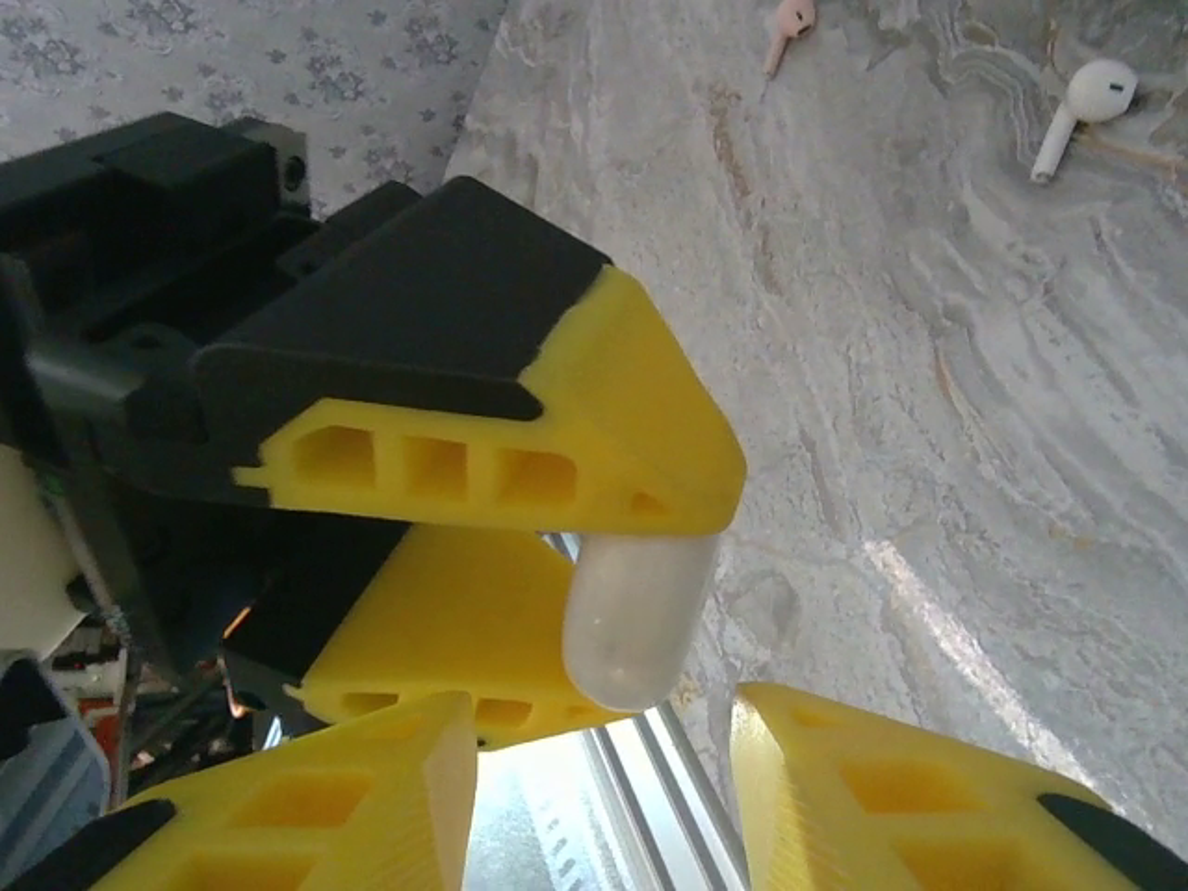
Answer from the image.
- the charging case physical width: 20 mm.
